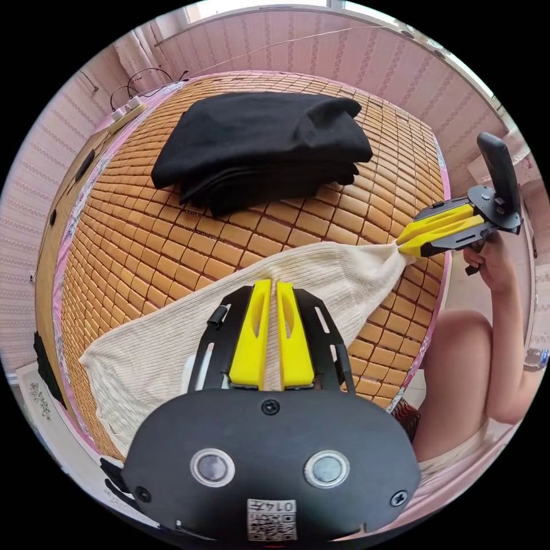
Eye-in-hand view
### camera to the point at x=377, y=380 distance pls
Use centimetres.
19.7 cm

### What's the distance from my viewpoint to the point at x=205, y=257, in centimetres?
22.1 cm

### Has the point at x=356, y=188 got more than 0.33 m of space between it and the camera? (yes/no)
no

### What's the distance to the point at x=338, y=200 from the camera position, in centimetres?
21.7 cm

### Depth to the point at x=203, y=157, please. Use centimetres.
17.5 cm

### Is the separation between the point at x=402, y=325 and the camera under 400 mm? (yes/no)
yes

